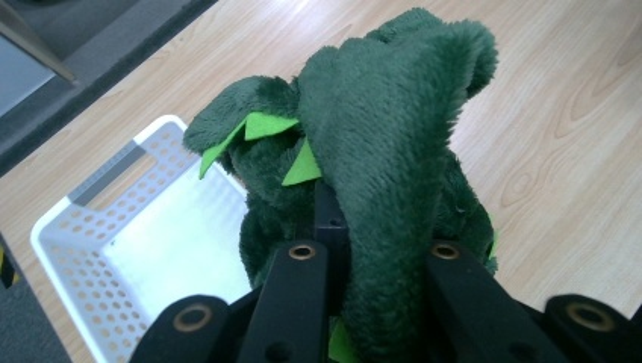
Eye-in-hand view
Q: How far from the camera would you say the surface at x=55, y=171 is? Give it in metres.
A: 0.409 metres
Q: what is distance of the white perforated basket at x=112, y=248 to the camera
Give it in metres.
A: 0.360 metres
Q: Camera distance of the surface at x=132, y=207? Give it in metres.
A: 0.357 metres
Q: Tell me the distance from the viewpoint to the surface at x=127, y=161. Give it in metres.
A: 0.317 metres
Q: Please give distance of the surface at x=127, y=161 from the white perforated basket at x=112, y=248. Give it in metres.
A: 0.111 metres
